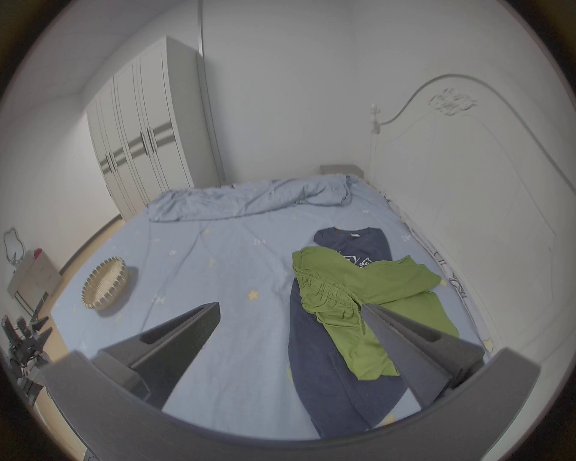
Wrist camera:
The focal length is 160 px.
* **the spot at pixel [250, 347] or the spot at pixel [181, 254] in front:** the spot at pixel [250, 347]
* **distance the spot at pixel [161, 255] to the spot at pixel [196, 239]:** 18.3 centimetres
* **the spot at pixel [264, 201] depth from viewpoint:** 82.3 centimetres
